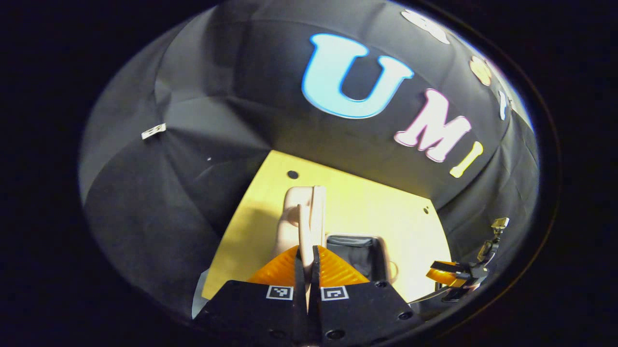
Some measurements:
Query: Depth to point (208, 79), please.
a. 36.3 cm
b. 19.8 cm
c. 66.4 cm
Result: a
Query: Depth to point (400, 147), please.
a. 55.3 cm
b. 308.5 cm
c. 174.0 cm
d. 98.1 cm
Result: a
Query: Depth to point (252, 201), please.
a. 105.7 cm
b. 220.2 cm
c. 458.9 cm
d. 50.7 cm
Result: d
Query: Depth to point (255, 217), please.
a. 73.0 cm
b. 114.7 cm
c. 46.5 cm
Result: c
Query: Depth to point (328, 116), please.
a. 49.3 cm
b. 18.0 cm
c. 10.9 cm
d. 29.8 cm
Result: a
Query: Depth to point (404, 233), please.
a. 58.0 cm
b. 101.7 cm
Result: a
